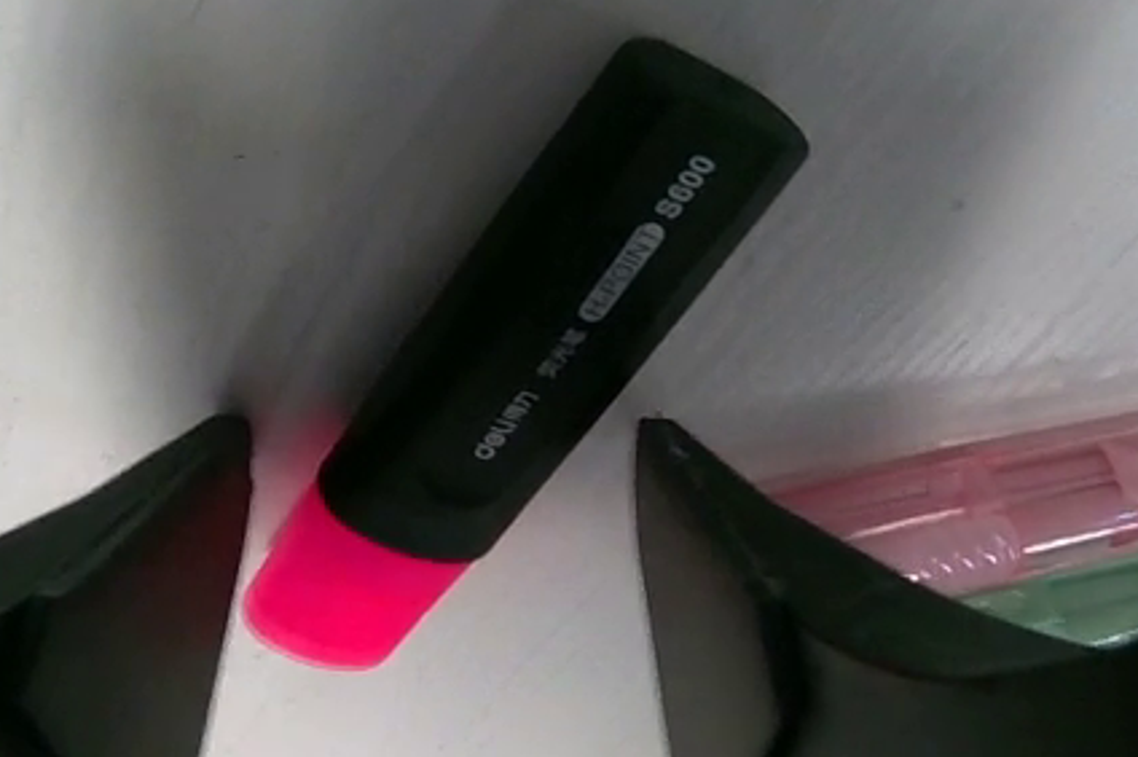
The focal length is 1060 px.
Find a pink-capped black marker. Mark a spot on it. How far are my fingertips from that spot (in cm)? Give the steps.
Where the fingertips would meet: at (438, 440), depth: about 14.9 cm
Pink-capped black marker: at (672, 157), depth: about 10.6 cm
Forward = object depth - fingertip depth = 10.6 - 14.9 = -4.3 cm
Right of the fingertips: about 2.5 cm
Down from the fingertips: about -3.3 cm
Total distance = sqrt(forward^2 + right^2 + down^2) = sqrt((-4.3)^2 + 2.5^2 + (-3.3)^2) = 6.0 cm
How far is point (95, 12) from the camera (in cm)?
10.5
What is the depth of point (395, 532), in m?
0.140
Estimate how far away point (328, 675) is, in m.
0.194
